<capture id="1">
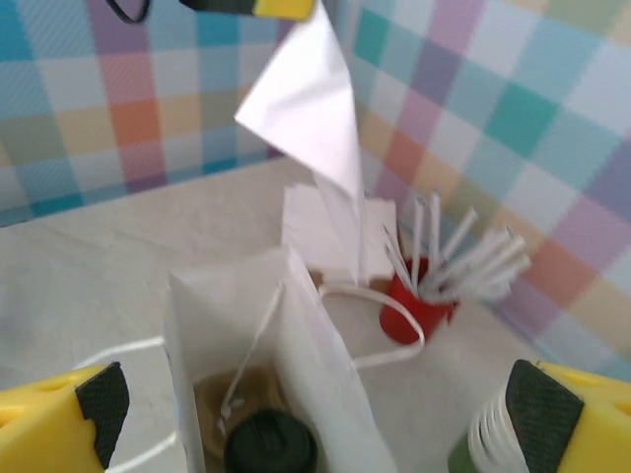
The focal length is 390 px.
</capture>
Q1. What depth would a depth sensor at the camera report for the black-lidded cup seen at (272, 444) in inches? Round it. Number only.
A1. 14

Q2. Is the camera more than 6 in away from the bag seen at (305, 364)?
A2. yes

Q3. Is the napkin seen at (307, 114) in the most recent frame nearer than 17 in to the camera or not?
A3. yes

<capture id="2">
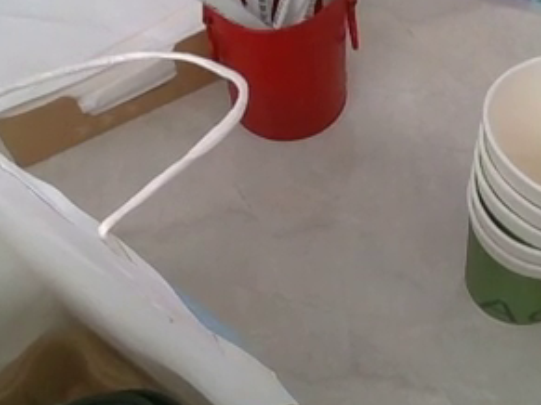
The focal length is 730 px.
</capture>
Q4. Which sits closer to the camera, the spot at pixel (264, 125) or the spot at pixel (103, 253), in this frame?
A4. spot at pixel (103, 253)

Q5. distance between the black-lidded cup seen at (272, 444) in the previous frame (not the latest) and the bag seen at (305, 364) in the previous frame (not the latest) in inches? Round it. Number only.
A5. 3

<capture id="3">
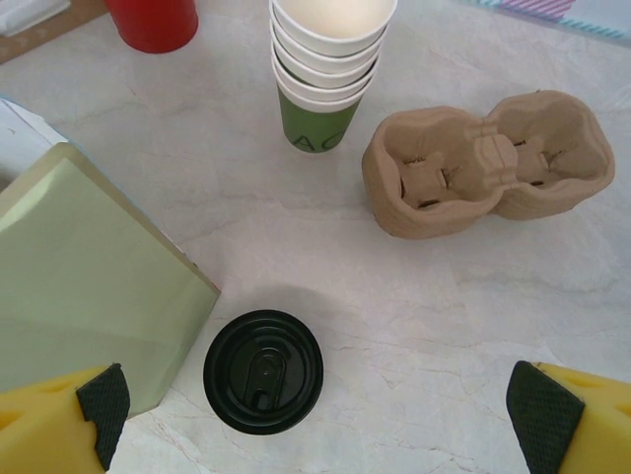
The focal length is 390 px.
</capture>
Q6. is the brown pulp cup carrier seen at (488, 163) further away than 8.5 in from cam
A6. yes

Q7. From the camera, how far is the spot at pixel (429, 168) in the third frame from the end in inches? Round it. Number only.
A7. 30

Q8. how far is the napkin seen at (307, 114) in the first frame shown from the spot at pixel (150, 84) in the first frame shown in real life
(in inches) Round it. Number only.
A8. 23

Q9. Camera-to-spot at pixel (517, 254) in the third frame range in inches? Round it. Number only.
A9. 16

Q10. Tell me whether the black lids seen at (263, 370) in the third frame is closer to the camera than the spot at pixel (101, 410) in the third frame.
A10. no

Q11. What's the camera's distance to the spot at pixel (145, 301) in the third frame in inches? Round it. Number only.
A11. 8

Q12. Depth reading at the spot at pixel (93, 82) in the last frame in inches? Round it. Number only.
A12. 16

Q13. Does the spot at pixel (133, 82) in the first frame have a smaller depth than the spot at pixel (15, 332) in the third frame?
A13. no

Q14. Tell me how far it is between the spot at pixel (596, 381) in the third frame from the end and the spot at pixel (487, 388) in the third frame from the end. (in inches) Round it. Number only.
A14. 23

